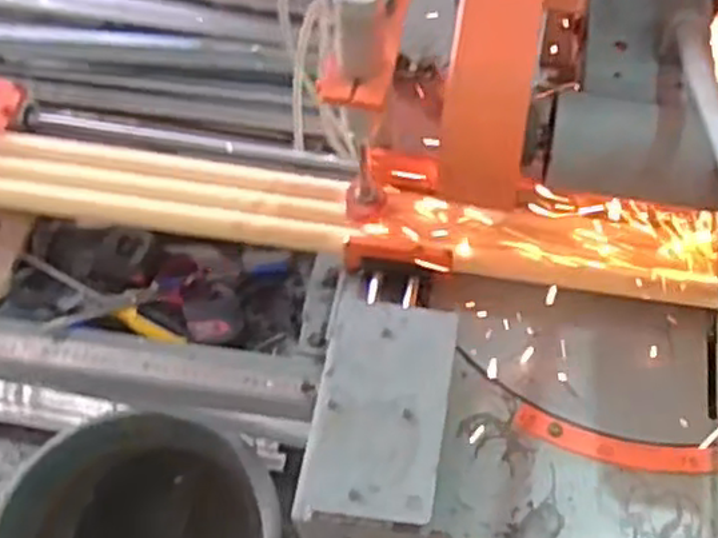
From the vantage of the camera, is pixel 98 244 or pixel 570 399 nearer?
pixel 570 399

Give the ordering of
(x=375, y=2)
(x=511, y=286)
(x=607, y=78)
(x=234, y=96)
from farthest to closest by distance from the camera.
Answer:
(x=234, y=96), (x=511, y=286), (x=607, y=78), (x=375, y=2)

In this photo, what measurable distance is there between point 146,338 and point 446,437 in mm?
346

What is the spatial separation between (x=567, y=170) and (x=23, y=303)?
63.2 centimetres

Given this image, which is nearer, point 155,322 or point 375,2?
point 375,2

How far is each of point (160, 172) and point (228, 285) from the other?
0.494 feet

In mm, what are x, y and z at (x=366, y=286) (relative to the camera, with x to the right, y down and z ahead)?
(10, 18, 859)

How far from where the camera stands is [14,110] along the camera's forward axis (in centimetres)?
102.2

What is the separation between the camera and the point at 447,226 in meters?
0.877

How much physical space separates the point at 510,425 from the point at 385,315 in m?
0.157

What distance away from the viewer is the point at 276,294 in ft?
3.287

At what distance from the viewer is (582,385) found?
807 millimetres

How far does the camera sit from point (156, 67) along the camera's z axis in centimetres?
198.0

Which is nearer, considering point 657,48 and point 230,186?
point 657,48

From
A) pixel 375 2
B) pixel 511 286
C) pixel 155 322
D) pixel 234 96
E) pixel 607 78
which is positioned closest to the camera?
pixel 375 2

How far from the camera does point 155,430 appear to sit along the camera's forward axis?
1458 millimetres

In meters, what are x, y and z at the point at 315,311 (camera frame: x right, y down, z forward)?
(-0.042, 0.046, 0.923)

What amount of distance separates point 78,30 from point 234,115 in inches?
13.93

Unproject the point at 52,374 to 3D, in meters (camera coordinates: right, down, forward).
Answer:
(-0.301, 0.108, 0.925)

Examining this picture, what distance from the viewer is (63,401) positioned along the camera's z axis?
1.647 m

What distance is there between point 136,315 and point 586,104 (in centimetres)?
52.4

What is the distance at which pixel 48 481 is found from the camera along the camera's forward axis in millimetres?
1404

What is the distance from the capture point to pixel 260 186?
35.42 inches
